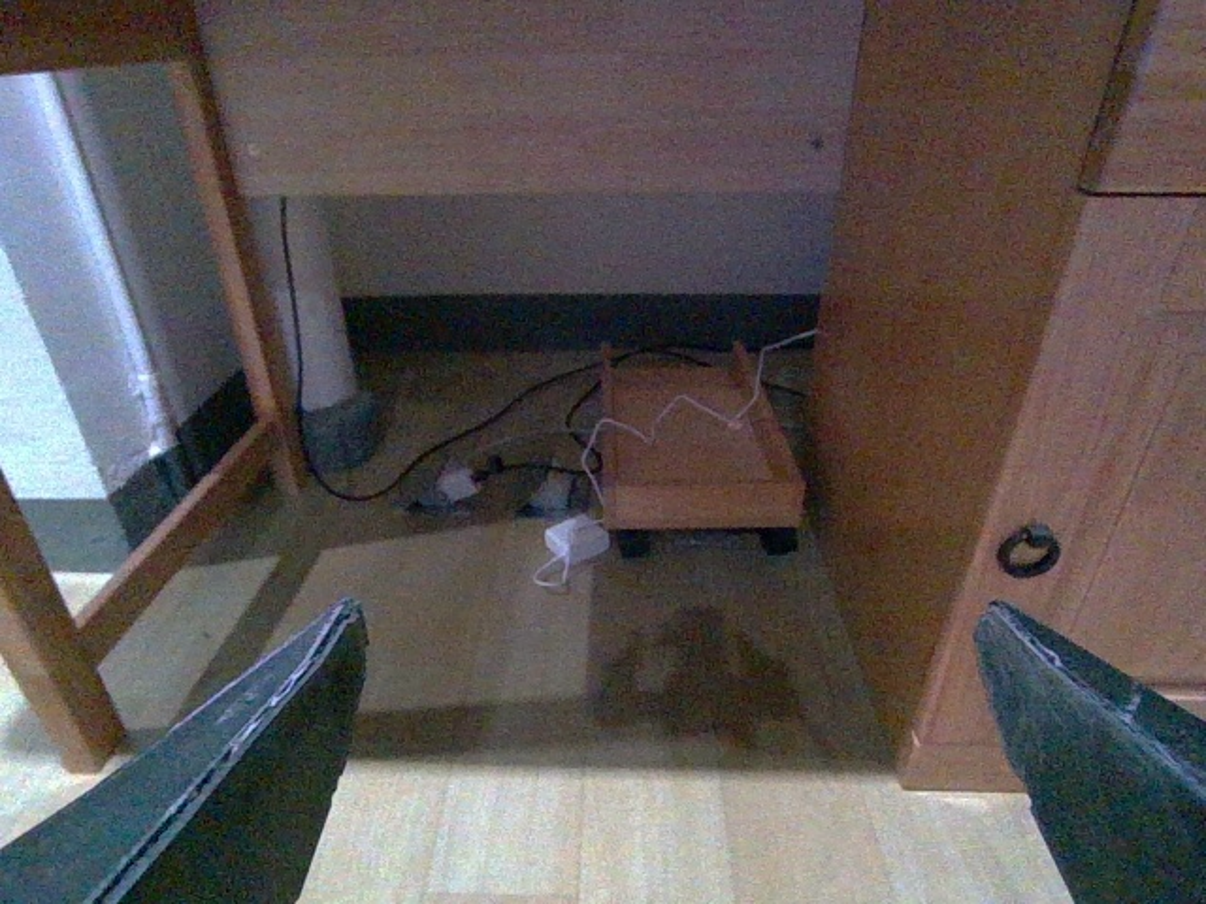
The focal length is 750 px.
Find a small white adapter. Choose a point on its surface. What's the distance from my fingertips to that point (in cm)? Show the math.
Where the fingertips would meet: pixel (662, 629), depth ≈ 10.0 cm
Small white adapter: pixel (579, 537), depth ≈ 96.2 cm
Ahead = object depth - fingertip depth = 96.2 - 10.0 = 86.2 cm
Right of the fingertips ≈ -3.9 cm
Down from the fingertips ≈ 7.5 cm
Straight-line distance = √(ahead² + right² + down²) = √(86.2² + (-3.9)² + 7.5²) = 86.6 cm
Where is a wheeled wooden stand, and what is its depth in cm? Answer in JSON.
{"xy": [709, 475], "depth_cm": 101.9}
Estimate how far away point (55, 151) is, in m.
0.815
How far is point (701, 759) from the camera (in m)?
0.708
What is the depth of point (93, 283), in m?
0.882
